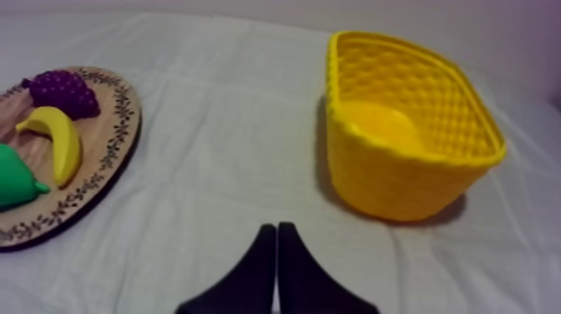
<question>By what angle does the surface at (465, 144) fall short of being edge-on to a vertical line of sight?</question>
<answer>Approx. 13 degrees.</answer>
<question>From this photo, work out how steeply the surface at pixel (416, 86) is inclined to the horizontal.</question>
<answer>Approx. 78 degrees.</answer>
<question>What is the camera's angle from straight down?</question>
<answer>Approx. 43 degrees.</answer>
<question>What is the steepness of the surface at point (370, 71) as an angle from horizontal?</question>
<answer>Approx. 83 degrees.</answer>
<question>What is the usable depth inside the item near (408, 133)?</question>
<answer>Approx. 10 cm.</answer>
